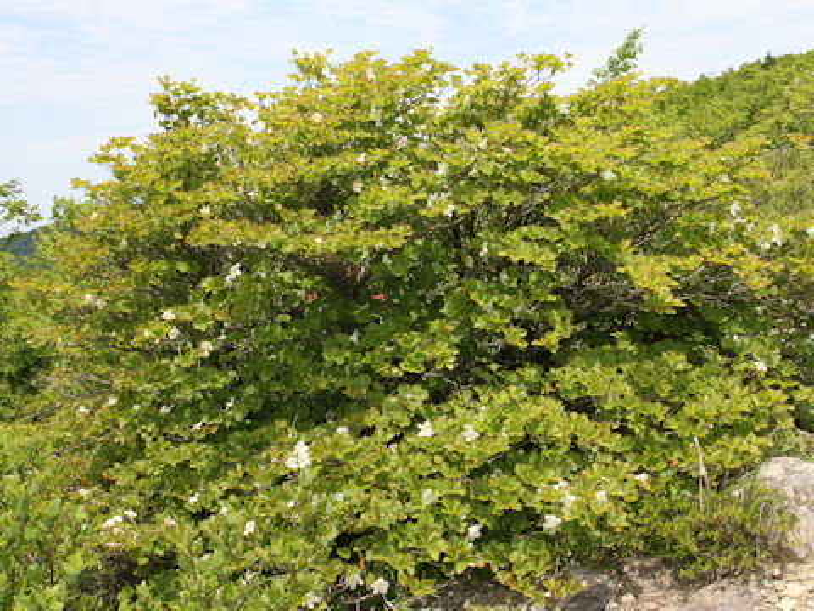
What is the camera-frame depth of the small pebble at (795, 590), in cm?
280.5
